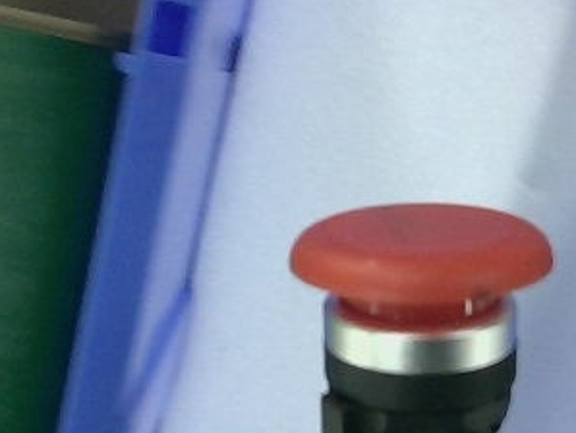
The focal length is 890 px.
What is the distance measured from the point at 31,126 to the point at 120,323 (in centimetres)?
7.7

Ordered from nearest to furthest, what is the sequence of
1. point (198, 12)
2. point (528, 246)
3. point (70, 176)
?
point (528, 246) → point (198, 12) → point (70, 176)

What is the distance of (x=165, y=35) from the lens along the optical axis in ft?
0.628

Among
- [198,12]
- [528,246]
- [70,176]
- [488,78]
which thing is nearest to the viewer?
[528,246]

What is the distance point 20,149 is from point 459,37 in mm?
148

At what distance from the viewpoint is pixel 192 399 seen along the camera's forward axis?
32.3 cm

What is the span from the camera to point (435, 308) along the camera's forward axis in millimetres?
131

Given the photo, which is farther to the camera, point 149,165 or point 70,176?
point 70,176

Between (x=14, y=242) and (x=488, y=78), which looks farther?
(x=488, y=78)

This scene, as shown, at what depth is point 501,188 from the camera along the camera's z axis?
1.021 feet

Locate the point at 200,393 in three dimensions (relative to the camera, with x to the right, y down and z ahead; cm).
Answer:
(-3.1, 6.4, 32.3)

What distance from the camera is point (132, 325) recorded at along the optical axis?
20.1 centimetres

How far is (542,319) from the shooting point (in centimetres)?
32.0

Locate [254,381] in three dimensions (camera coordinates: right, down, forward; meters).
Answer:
(-0.012, 0.060, 0.322)

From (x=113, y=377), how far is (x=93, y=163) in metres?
0.075

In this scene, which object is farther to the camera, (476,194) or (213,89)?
(476,194)

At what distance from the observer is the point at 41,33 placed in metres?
0.247

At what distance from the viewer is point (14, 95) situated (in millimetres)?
249

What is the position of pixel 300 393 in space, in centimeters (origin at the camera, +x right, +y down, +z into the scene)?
(0.5, 6.4, 32.3)

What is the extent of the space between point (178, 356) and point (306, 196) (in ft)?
0.239

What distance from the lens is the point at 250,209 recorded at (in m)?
0.313

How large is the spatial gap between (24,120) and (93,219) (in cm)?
3.3

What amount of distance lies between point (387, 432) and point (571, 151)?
206 millimetres
